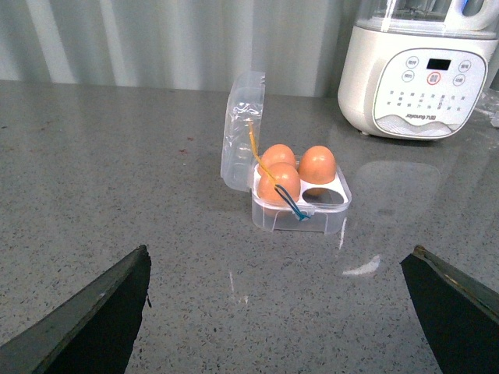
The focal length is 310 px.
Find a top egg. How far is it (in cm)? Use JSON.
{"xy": [317, 164], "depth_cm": 32.2}
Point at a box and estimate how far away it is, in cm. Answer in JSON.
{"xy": [326, 209], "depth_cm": 29.5}
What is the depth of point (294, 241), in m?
0.302
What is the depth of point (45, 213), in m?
0.319
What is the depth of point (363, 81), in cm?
48.8
